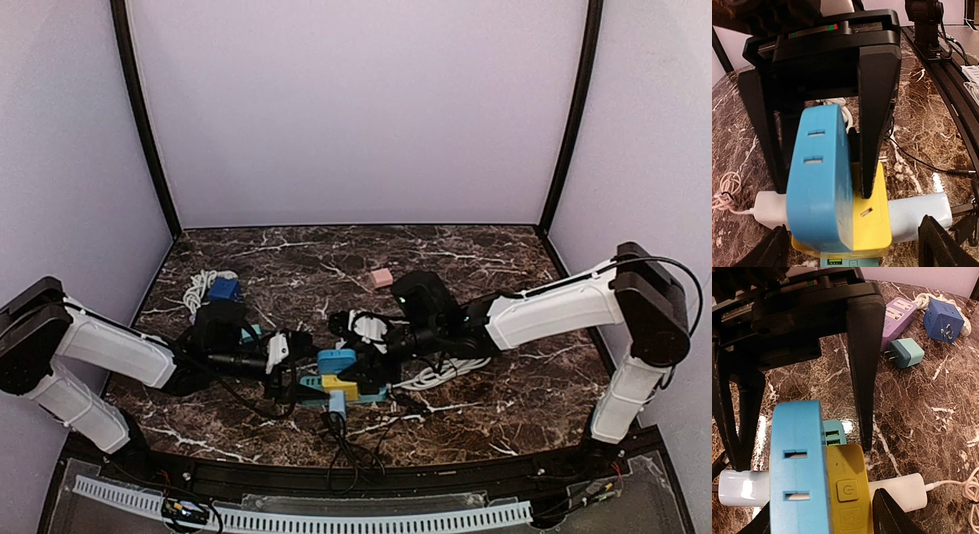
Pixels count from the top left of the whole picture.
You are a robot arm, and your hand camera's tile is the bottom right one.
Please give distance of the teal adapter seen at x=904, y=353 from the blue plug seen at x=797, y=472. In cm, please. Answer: 24.5
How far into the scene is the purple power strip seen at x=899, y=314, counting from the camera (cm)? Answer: 31.3
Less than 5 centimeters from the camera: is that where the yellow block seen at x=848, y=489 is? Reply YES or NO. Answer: NO
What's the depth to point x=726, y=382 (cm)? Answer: 9.4
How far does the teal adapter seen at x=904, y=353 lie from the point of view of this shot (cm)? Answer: 26.2
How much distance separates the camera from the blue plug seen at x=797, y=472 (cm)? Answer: 5.9
